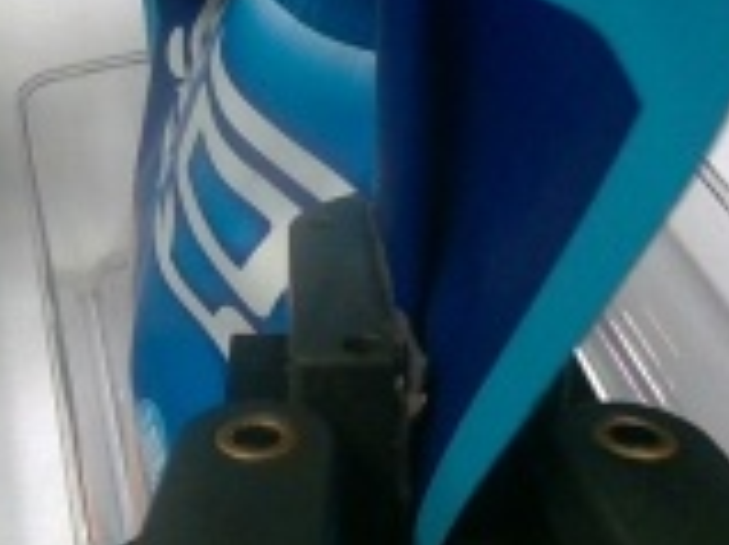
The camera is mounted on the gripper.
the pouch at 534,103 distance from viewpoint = 6.3 cm
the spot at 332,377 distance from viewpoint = 7.7 cm
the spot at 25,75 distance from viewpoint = 39.2 cm
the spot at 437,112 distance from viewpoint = 7.5 cm
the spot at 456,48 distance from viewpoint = 7.1 cm
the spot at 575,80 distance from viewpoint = 5.9 cm
